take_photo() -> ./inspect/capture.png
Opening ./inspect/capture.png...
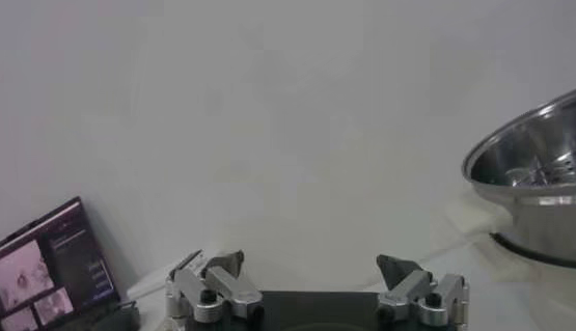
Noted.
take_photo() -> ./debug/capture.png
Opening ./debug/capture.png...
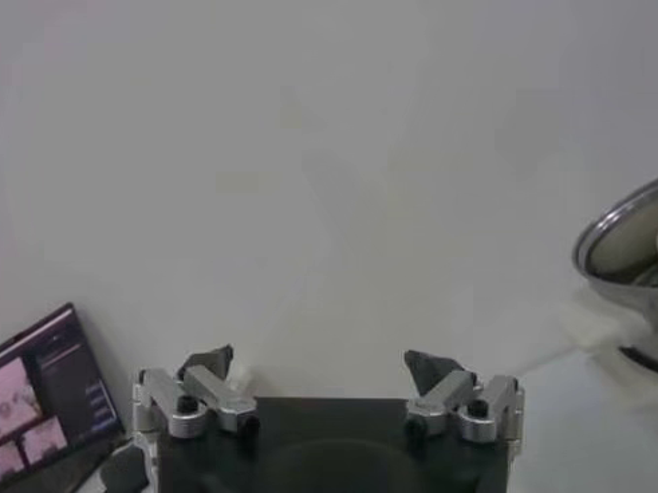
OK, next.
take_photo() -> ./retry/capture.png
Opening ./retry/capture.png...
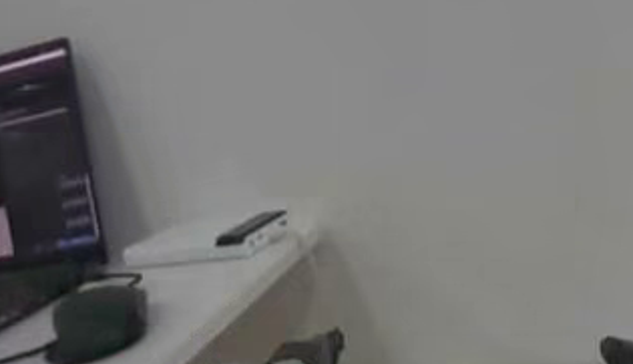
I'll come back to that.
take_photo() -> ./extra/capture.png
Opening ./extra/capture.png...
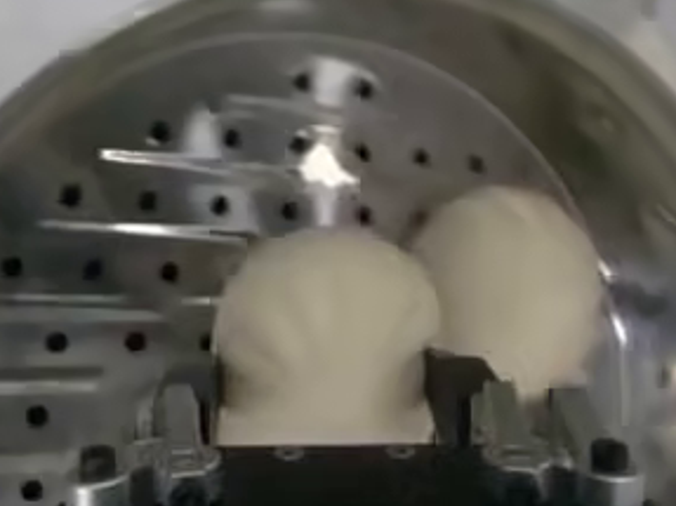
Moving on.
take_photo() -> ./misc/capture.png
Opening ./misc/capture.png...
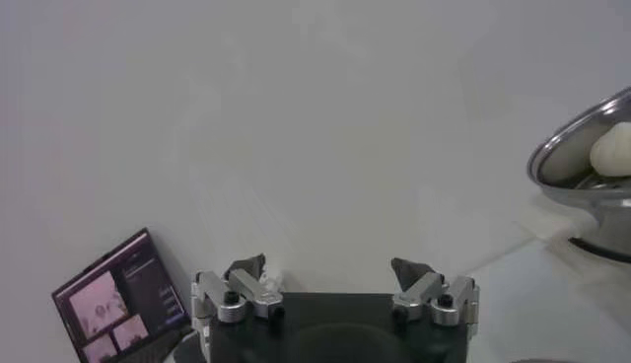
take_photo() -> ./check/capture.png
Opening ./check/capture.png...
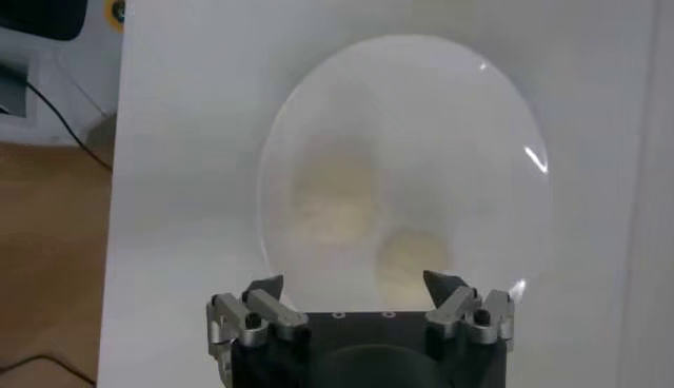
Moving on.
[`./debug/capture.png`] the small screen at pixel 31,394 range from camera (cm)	78.3
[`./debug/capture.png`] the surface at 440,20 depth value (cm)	61.3
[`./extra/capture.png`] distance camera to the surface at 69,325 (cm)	24.2
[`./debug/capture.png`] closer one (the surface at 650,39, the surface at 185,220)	surface at 650,39
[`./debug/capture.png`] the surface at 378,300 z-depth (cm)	69.8
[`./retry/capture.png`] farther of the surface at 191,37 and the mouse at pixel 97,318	surface at 191,37
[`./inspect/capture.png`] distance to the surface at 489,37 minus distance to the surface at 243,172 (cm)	-12.9
